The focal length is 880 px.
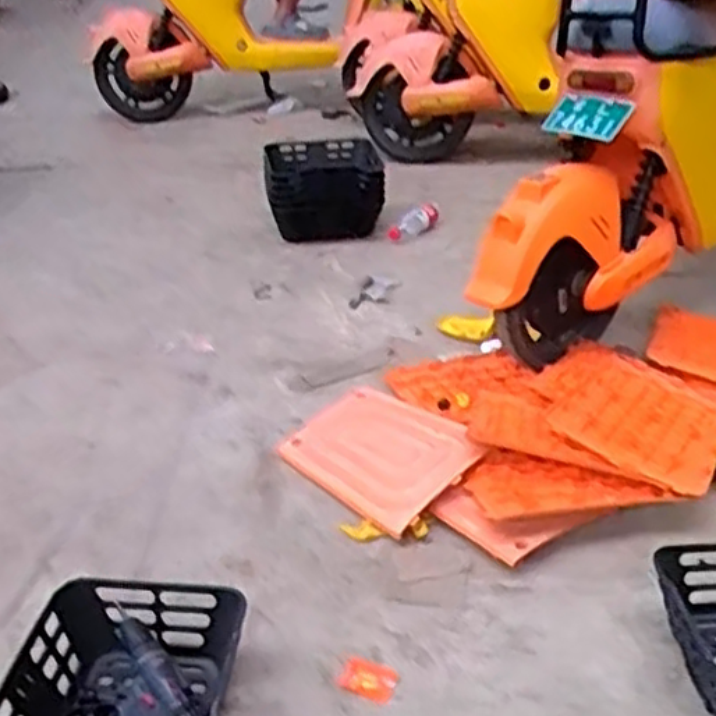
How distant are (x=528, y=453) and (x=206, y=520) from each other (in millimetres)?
570

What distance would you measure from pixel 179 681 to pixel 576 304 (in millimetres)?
1142

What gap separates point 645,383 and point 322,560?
74.0 centimetres

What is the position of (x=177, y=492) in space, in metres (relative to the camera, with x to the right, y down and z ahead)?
(-0.315, 0.235, 1.515)

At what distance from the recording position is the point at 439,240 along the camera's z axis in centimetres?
270.1

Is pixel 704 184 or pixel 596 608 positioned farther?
pixel 704 184

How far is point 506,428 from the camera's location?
61.12 inches

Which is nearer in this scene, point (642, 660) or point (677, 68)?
point (642, 660)

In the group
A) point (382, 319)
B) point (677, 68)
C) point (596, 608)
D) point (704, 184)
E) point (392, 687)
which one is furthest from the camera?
point (382, 319)

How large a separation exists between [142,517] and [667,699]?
2.865 feet

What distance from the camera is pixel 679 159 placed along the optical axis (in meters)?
1.762

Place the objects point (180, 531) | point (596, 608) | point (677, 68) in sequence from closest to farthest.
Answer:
point (596, 608)
point (180, 531)
point (677, 68)

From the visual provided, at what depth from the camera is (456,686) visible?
1.123 m

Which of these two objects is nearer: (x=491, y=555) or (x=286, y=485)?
(x=491, y=555)

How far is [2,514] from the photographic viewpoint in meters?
1.501

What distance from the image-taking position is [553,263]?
5.742 ft

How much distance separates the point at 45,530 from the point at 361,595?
1.981 ft

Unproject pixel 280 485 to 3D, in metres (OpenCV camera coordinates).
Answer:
(-0.137, 0.226, 1.540)

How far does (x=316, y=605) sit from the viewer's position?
1277 mm

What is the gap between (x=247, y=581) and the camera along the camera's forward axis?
4.294ft

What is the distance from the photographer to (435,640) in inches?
47.53

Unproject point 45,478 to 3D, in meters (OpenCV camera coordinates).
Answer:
(-0.558, 0.215, 1.546)

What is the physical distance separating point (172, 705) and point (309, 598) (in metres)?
0.301
